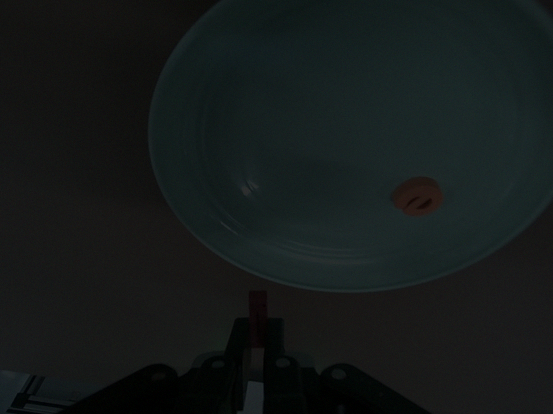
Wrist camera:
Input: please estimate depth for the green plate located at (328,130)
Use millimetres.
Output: 170
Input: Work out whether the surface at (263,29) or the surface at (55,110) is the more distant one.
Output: surface at (55,110)
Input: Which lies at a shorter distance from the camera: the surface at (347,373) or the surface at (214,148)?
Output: surface at (347,373)
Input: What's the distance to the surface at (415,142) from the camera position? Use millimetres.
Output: 169
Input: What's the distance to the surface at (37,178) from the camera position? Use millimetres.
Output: 226
